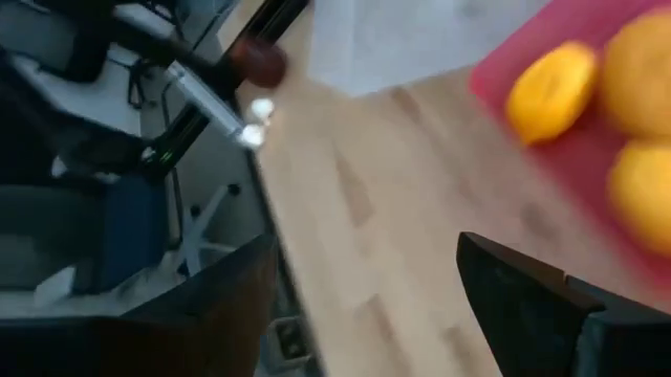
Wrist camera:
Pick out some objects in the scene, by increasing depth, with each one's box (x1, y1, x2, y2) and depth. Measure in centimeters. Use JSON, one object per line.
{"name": "yellow lemon", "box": [608, 140, 671, 257], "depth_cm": 19.4}
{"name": "yellow lemon", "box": [600, 9, 671, 138], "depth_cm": 20.3}
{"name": "yellow lemon", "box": [506, 42, 598, 145], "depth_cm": 23.3}
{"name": "pink tray", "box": [471, 0, 671, 286], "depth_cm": 25.2}
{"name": "white paper sheet", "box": [308, 0, 549, 96], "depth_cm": 42.4}
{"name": "dark blue office chair", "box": [0, 51, 168, 293], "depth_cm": 164.7}

